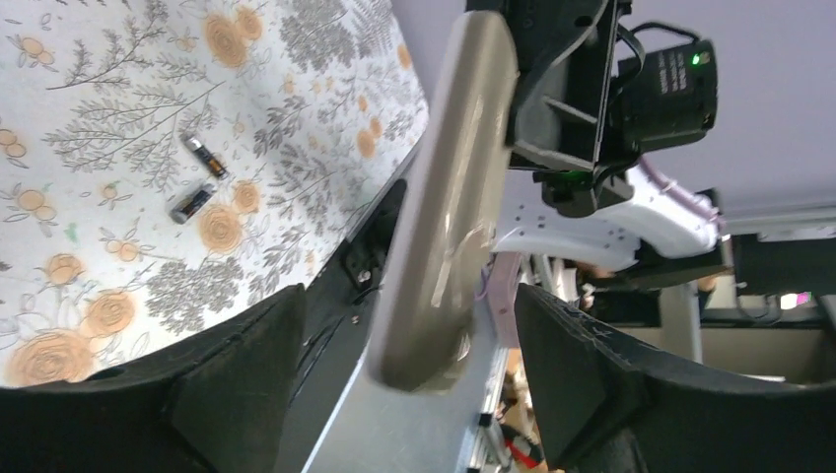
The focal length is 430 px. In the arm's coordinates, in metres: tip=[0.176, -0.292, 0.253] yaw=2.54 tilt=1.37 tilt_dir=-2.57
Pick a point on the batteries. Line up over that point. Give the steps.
Batteries: at (203, 157)
Spot straight below the gripper: (75, 317)
Error right in the image ≈ 0.064 m
Error up in the image ≈ 0.135 m
Image right, in the arm's axes = (cos(yaw), sin(yaw)) = (cos(2.54), sin(2.54)) = (-0.824, 0.566)
Image up, in the arm's axes = (-sin(yaw), cos(yaw)) = (-0.566, -0.824)
Move = error right · image right + error up · image up = 0.064 · (-0.824, 0.566) + 0.135 · (-0.566, -0.824) = (-0.129, -0.075) m
New position = tip + move = (0.176, -0.292) + (-0.129, -0.075) = (0.047, -0.367) m
Length of the move = √((-0.129)² + (-0.075)²) = 0.149 m
Lined up before the move (within 0.02 m)? 0.149 ≥ 0.02, so no
